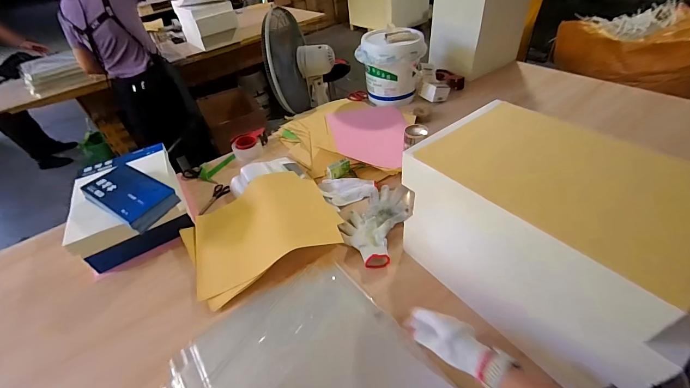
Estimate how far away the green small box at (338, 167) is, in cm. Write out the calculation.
Edge pixels: (327, 168), (350, 168)
Physical size ~ 7.7 cm
Size in the image = 350 - 327 = 23 px
Focal length ~ 310 px
Depth = focal length * physical size / size in the image = 310 * 7.7 / 23 = 103.8 cm
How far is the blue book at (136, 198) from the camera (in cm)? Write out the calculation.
Edge pixels: (80, 188), (180, 201)
Physical size ~ 26.6 cm
Size in the image = sqrt((180 - 80)**2 + (201 - 188)**2) = 101 px
Depth = focal length * physical size / size in the image = 310 * 26.6 / 101 = 81.6 cm
